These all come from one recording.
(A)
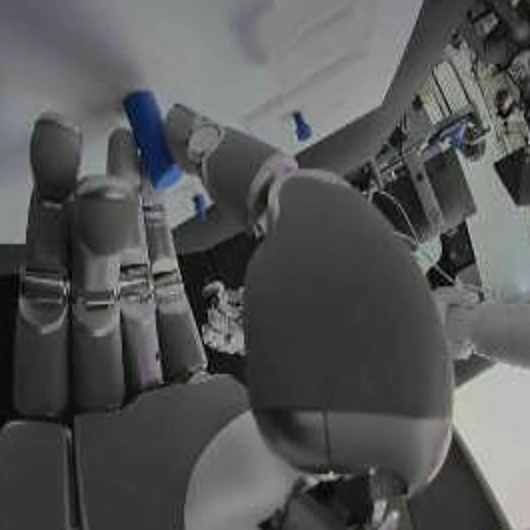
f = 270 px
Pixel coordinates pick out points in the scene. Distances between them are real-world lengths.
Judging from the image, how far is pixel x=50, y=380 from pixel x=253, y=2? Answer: 14.6 centimeters.
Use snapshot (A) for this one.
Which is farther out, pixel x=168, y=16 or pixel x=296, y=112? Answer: Pixel x=296, y=112.
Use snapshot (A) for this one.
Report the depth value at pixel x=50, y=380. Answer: 6.1 centimeters.
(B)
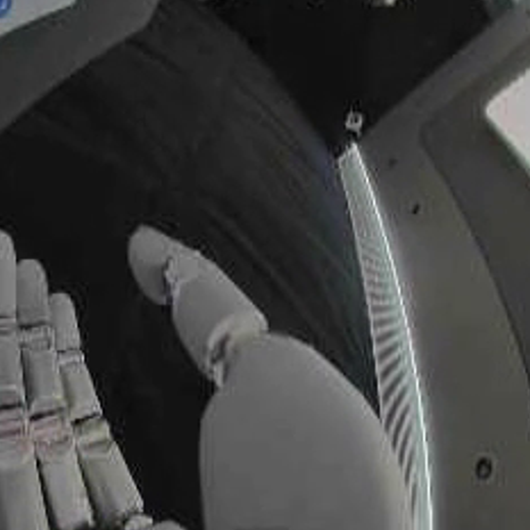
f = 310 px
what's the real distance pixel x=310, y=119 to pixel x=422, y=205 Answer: 117.0 centimeters.
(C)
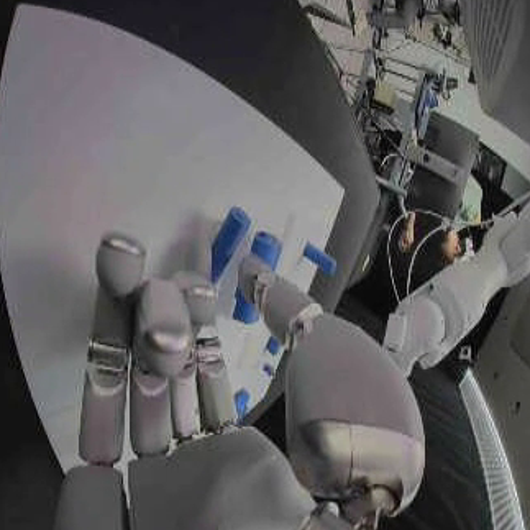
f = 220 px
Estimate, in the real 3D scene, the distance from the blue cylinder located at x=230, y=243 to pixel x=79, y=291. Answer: 9.4 centimeters.
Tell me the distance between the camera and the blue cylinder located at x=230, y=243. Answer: 14.4 centimeters.
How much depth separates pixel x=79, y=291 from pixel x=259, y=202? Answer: 9.7 centimeters.
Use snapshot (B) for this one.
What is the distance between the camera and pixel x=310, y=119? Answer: 275.5 centimeters.
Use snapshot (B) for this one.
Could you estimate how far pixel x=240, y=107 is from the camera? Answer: 161.9 centimeters.
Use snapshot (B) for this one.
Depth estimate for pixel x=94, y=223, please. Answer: 66.4 centimeters.
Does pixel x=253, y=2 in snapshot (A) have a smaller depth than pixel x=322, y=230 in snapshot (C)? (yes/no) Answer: Yes.
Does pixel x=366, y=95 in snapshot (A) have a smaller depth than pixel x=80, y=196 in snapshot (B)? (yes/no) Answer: Yes.
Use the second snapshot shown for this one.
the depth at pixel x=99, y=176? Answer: 73.3 centimeters.
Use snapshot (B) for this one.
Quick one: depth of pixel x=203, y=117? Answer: 127.7 centimeters.
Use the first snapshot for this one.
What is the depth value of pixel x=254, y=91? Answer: 17.1 centimeters.
